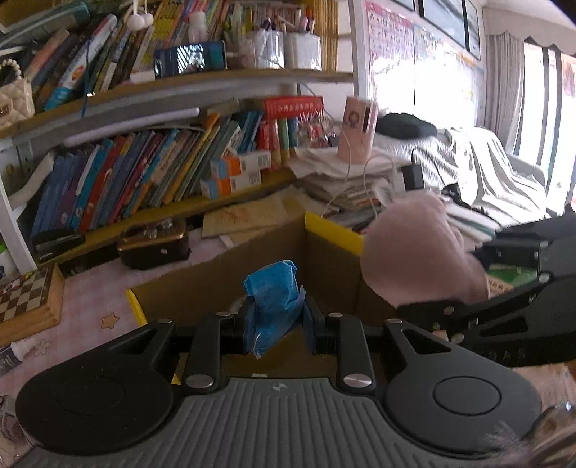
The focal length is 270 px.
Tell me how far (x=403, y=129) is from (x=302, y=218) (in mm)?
1043

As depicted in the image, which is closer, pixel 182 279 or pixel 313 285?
pixel 182 279

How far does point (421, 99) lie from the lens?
1381mm

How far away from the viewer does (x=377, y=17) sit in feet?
3.10

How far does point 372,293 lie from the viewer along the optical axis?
296 millimetres

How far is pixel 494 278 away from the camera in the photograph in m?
0.32

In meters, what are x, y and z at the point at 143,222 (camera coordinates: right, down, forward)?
(-0.296, -0.038, 0.540)

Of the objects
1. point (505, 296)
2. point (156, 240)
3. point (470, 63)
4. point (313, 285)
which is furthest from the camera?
point (470, 63)

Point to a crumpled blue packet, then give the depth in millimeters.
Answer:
(272, 302), 140 millimeters

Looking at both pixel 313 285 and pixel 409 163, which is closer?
pixel 313 285

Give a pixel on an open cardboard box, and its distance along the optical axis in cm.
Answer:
(223,274), 29.4 cm

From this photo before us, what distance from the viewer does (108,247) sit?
502 mm

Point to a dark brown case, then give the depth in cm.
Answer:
[155,245], 43.4 cm

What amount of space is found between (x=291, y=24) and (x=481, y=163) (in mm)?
1849

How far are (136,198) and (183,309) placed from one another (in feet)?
1.30

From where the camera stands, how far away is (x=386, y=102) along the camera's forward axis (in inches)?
47.70

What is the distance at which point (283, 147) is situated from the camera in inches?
28.63

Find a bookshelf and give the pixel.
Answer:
(144,173)

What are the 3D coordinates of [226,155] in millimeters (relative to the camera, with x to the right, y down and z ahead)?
(-129, -211, 645)

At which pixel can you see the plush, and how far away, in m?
(414, 252), 0.154 m

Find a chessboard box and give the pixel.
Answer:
[29, 299]

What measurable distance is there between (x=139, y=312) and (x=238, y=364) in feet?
0.43

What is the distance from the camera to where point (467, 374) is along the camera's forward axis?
0.05 metres
